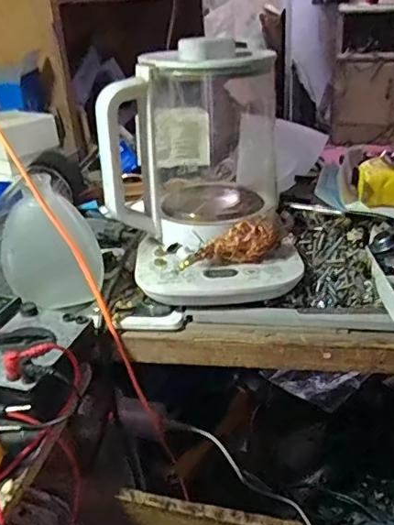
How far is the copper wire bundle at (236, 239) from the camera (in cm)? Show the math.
Edge pixels: (213, 262), (276, 218)
Physical span ≈ 7.7 cm
Apparent span = sqrt((276 - 213)^2 + (262 - 218)^2) = 77 px
Focal length ≈ 530 px
Depth = focal length * physical span / apparent span = 530 * 7.7 / 77 = 53.0 cm
